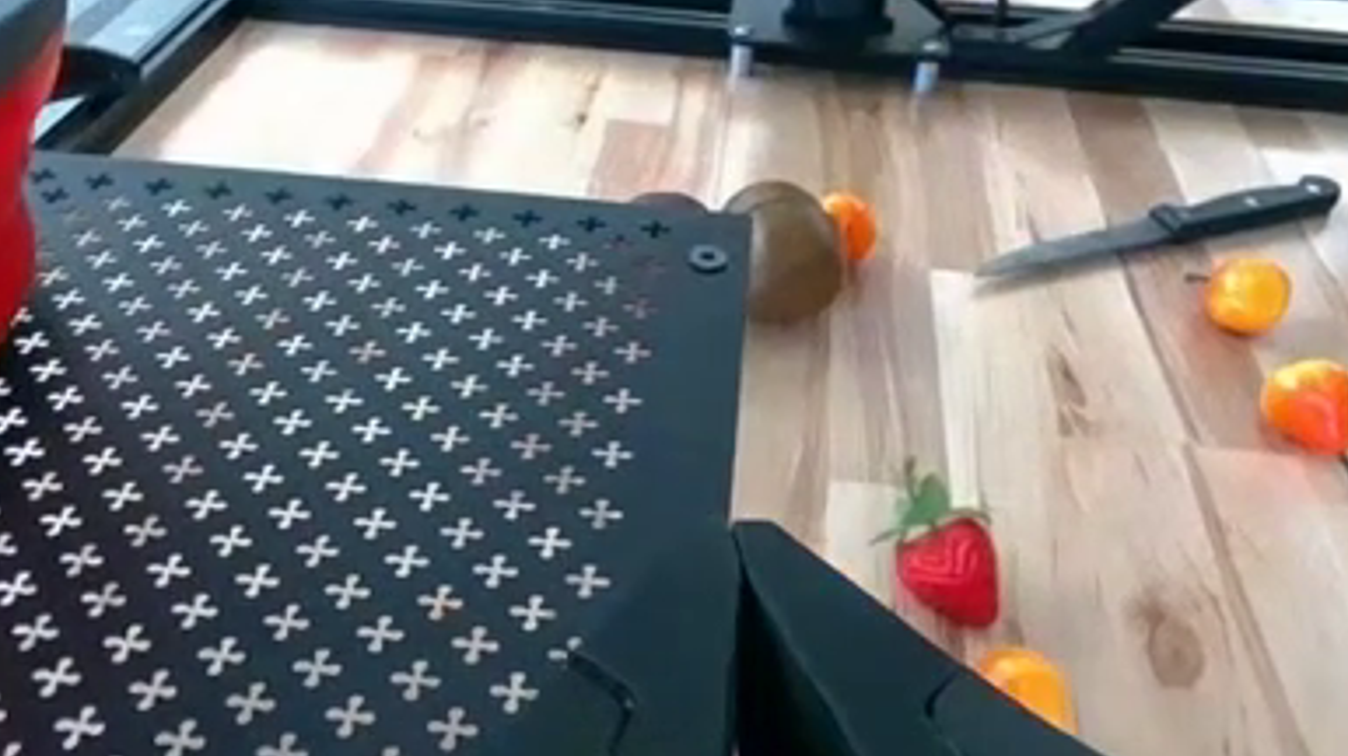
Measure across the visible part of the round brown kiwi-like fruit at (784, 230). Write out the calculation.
Physical span ≈ 5.8 cm
Edge pixels: (774, 183), (804, 316)
Span in the image = √((804 - 774)² + (316 - 183)²) = 136 px
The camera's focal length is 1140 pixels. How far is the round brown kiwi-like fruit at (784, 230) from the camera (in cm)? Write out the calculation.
Distance = focal length · physical span / span in the image = 1140 · 5.8 / 136 = 48.6 cm
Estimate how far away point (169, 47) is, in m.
0.645
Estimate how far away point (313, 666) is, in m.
0.182
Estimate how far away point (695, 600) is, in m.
0.086
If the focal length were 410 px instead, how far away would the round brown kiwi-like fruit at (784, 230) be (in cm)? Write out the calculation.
Distance = focal length · physical span / span in the image = 410 · 5.8 / 136 = 17.5 cm
